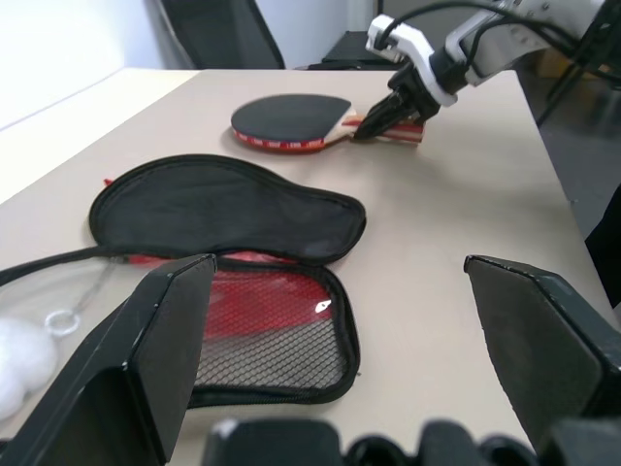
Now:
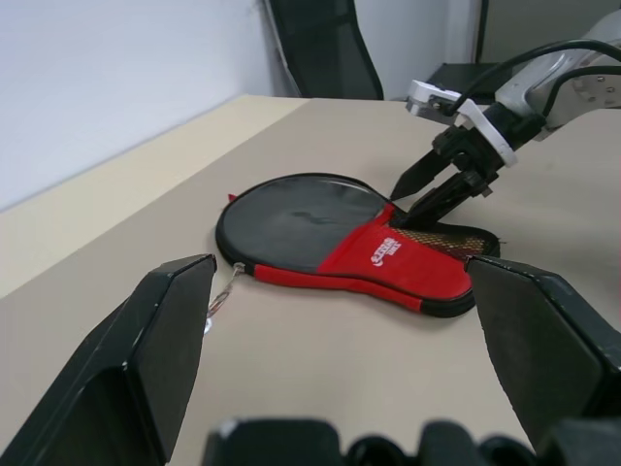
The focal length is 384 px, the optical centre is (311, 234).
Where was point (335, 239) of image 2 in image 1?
[219, 219]
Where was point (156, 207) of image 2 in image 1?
[22, 200]
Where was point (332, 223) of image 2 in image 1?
[217, 203]
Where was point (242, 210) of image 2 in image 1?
[120, 196]
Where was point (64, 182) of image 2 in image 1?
out of view
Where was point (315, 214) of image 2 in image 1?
[201, 194]
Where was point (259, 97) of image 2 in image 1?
[145, 70]
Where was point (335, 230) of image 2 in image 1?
[220, 210]
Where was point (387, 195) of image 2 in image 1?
[275, 170]
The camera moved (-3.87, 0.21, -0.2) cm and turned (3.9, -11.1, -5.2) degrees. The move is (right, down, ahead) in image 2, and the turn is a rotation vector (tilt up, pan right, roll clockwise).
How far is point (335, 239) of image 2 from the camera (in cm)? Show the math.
Same point in image 1: (219, 219)
Lens distortion: small
Without the rotation = (219, 219) rotated by (-3.9, 11.1, 5.2) degrees = (296, 241)
Parallax in x = 296 - 335 = -39 px
Pixels from centre = 296 - 311 = -15 px
Depth = (focal length · move right - pixels from centre · move ahead) / parallax = (384 · (-3.87) - (-15) · (-0.2)) / (-39) = (-1486.08 - 3) / (-39) = -1489.08 / (-39) = 38.2 cm
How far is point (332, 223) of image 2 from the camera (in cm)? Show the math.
Same point in image 1: (217, 203)
Lens distortion: small
Without the rotation = (217, 203) rotated by (-3.9, 11.1, 5.2) degrees = (295, 225)
Parallax in x = 295 - 332 = -37 px
Pixels from centre = 295 - 311 = -16 px
Depth = (focal length · move right - pixels from centre · move ahead) / parallax = (384 · (-3.87) - (-16) · (-0.2)) / (-37) = (-1486.08 - 3.2) / (-37) = -1489.28 / (-37) = 40.3 cm
